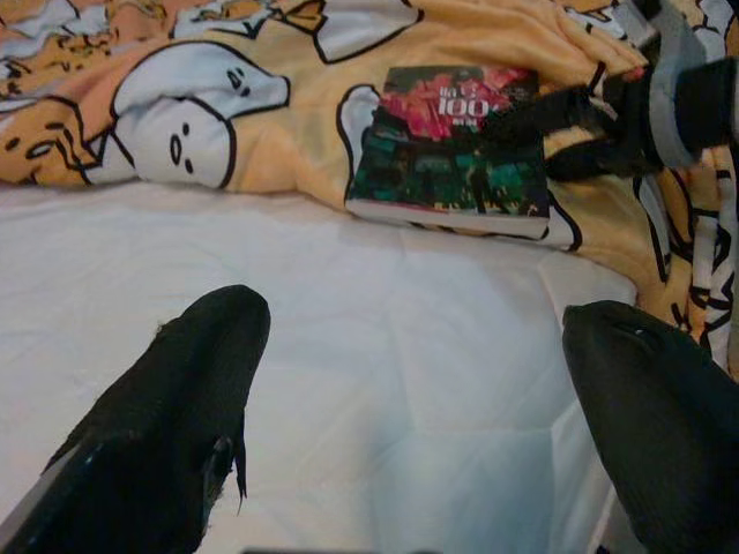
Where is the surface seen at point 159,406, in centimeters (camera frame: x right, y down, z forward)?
(-2.8, 1.7, 6.2)

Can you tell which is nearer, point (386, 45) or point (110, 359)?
point (110, 359)

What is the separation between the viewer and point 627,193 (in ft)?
1.172

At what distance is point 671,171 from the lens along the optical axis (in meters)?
0.361

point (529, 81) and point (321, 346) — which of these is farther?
point (529, 81)

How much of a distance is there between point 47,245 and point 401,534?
13.44 inches

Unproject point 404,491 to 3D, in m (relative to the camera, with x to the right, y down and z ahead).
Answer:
(0.017, 0.109, 0.245)

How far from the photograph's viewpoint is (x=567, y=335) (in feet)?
0.331

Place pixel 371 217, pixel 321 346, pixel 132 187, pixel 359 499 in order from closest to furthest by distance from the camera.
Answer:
pixel 359 499
pixel 321 346
pixel 371 217
pixel 132 187

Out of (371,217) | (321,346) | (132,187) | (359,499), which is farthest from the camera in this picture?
(132,187)

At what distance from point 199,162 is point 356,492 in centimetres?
26.9

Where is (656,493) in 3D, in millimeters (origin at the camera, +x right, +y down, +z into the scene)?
(42, 32, 70)

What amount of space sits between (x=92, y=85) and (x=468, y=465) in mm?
416

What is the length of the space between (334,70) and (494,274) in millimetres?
260

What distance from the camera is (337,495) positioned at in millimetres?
242

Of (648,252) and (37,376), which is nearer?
(37,376)

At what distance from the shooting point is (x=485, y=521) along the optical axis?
0.248 metres

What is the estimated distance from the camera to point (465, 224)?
33.1cm

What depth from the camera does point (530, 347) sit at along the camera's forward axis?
301 millimetres

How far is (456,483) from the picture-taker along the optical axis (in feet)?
0.824

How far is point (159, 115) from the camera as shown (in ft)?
1.229

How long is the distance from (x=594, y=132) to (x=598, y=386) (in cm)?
25.7

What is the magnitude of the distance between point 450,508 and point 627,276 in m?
0.225
